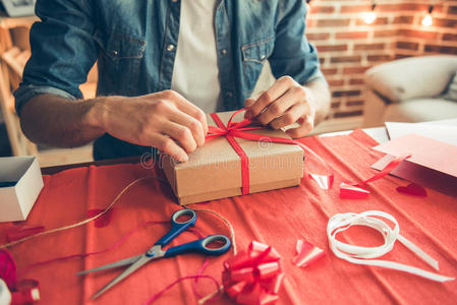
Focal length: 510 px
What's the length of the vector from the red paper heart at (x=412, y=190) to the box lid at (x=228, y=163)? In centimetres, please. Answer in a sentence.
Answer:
The estimated distance from the box lid at (x=228, y=163) to the red paper heart at (x=412, y=190) is 26.8 cm.
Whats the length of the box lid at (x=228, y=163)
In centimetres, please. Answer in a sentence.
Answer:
The longest measurement of the box lid at (x=228, y=163) is around 18.8 cm.
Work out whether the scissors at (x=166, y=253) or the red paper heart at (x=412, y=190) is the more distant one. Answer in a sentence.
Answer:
Looking at the scissors at (x=166, y=253) and the red paper heart at (x=412, y=190), the one further back is the red paper heart.
